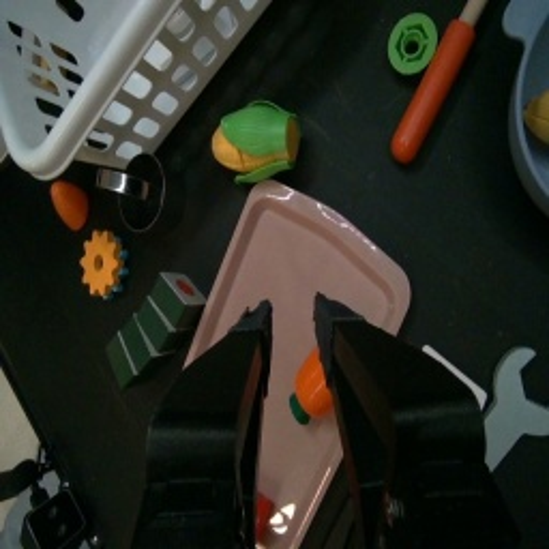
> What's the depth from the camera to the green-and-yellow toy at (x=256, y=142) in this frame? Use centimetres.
Looks like 27.7cm.
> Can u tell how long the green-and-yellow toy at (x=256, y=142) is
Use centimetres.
That's around 7.7cm.
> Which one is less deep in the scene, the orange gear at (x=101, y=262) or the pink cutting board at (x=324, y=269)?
Looks like the pink cutting board.
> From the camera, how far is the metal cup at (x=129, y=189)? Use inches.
Depth: 11.7in.
